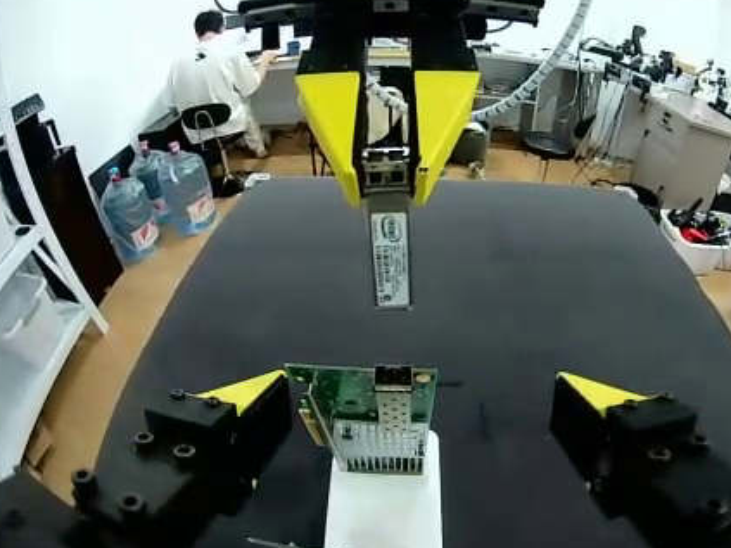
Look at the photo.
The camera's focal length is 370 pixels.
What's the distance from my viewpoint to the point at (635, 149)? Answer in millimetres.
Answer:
1890 mm
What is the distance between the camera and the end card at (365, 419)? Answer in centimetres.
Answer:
17.6 cm
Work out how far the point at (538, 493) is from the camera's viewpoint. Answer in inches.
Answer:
8.5 in
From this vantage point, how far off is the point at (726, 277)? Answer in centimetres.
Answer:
125.5 cm
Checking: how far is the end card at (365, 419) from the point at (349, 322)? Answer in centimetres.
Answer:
19.0 cm
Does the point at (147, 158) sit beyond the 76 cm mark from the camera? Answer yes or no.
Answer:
Yes
